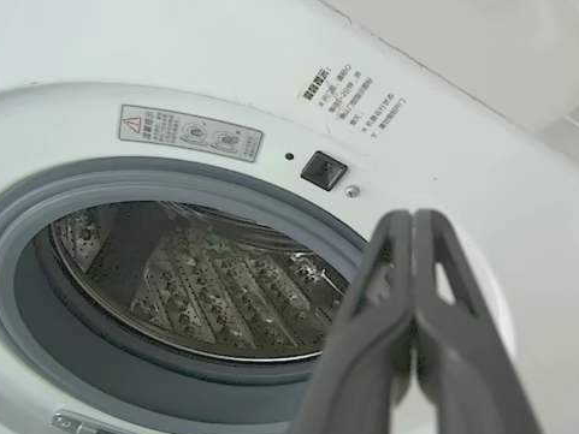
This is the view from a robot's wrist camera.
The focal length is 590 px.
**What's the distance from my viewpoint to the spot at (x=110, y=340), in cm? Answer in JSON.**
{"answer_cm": 63.5}

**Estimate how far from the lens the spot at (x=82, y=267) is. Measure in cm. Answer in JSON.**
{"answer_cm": 63.9}

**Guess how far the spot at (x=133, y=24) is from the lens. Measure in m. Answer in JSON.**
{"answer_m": 0.306}

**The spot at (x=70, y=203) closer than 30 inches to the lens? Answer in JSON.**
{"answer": true}

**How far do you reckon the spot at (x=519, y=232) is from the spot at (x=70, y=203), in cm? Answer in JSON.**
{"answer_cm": 29.0}

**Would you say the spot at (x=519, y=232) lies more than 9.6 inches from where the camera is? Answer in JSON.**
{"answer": true}

